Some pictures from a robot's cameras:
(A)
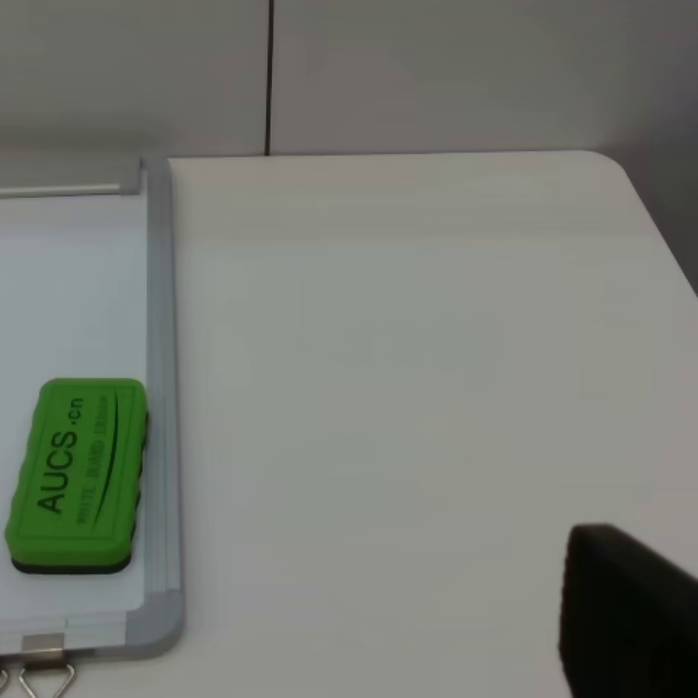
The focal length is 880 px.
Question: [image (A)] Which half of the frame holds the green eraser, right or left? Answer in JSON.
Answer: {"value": "left"}

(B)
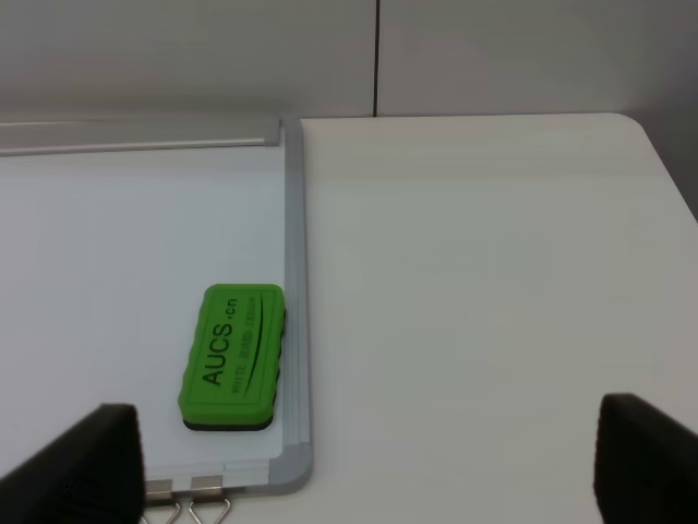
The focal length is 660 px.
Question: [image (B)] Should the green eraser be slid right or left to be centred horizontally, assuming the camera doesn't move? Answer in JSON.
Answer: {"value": "right"}

